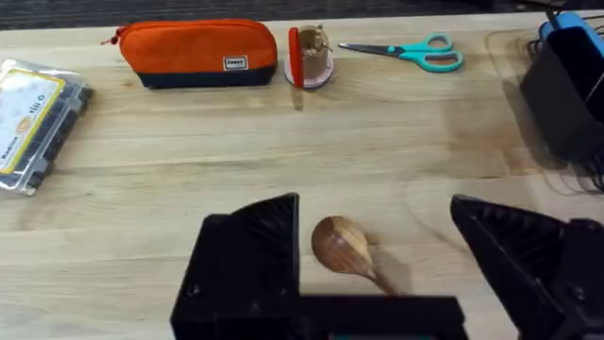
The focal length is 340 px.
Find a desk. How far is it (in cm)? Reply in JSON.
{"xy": [283, 142], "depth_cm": 53.0}
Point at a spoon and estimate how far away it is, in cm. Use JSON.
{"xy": [346, 251], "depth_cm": 46.3}
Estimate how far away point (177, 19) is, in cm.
174.6
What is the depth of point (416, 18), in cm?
62.3
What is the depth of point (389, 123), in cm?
54.4
